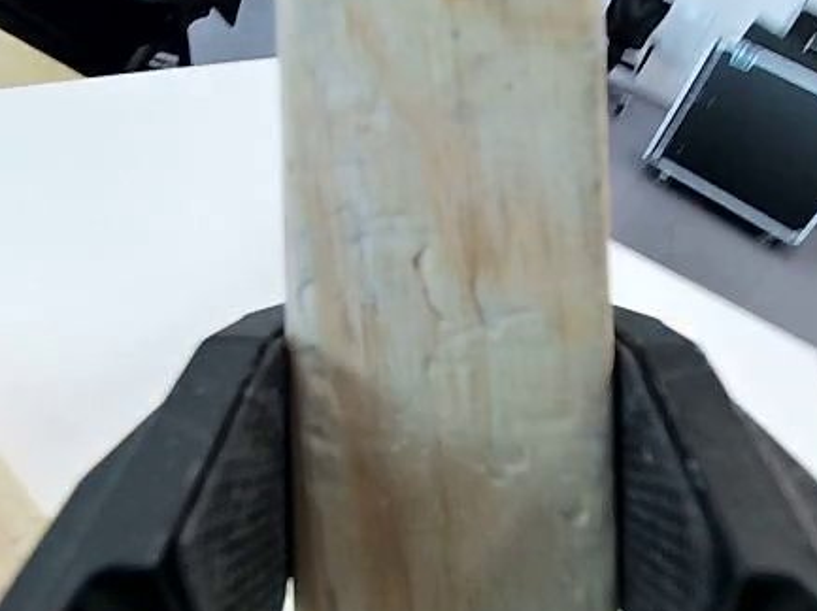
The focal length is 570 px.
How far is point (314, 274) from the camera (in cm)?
7.2
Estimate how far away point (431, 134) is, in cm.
7.0
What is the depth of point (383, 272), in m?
0.071
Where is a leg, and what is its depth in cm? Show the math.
Location: (450, 234)
Endpoints: (286, 219), (606, 210)
Span in pixels = sqrt((606 - 286)**2 + (219 - 210)**2) = 320 px
True span ~ 4.0 cm
Distance = focal length * true span / span in pixels = 570 * 4.0 / 320 = 7.1 cm
